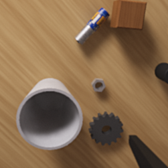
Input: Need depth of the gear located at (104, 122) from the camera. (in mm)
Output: 334mm
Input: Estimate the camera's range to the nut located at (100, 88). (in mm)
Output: 325mm
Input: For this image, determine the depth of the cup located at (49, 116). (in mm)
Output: 312mm
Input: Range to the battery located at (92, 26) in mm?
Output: 293mm
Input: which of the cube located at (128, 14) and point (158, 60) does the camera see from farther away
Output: Point (158, 60)
